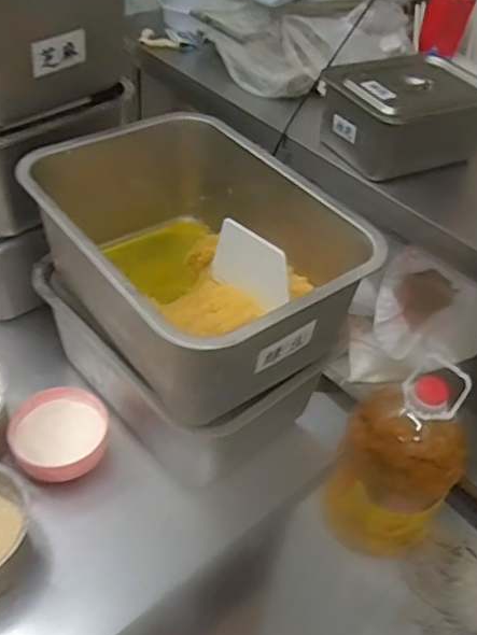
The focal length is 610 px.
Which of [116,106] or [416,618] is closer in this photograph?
[116,106]

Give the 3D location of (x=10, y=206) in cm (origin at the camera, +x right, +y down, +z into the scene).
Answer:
(-28.2, -13.8, 74.1)

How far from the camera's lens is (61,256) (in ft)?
2.353

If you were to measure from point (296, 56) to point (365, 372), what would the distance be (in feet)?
2.640

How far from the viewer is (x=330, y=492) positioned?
128.8 cm

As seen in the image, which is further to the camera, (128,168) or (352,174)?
(352,174)

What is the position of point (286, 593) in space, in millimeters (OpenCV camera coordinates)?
(120, 685, 1506)

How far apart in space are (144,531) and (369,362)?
1.019 metres

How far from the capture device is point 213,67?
1.661 m

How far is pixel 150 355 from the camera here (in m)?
0.561

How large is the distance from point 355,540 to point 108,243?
3.021ft

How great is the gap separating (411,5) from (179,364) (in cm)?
148.7

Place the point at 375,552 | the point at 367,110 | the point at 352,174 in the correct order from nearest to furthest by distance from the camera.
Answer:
the point at 367,110 → the point at 352,174 → the point at 375,552

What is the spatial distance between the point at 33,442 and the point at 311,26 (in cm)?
118.4

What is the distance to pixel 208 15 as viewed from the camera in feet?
4.723

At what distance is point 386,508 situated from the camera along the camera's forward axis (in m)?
1.251

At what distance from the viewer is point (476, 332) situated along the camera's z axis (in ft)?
4.507

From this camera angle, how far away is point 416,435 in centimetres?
123.2

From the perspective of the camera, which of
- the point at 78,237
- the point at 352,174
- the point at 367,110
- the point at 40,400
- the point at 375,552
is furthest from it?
the point at 375,552

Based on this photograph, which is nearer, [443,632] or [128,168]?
[128,168]

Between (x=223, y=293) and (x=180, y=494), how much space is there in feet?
0.788

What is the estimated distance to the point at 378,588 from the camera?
4.785 ft

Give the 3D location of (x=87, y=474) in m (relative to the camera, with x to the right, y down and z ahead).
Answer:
(-0.175, 0.181, 0.698)
